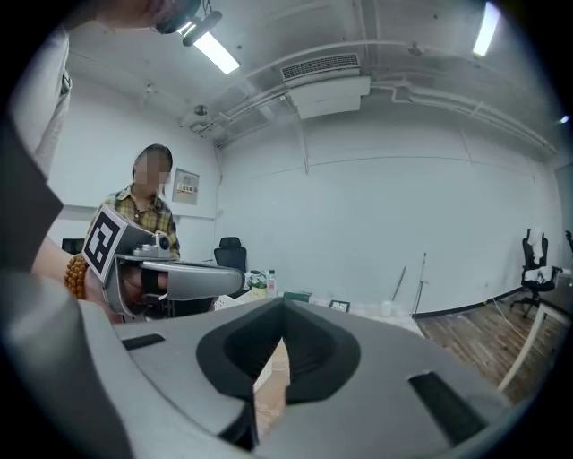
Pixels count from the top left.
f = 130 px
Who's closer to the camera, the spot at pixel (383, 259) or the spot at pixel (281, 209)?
The spot at pixel (383, 259).
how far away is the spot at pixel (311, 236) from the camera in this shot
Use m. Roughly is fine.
1.7 m.
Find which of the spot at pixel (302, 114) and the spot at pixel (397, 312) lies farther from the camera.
The spot at pixel (302, 114).
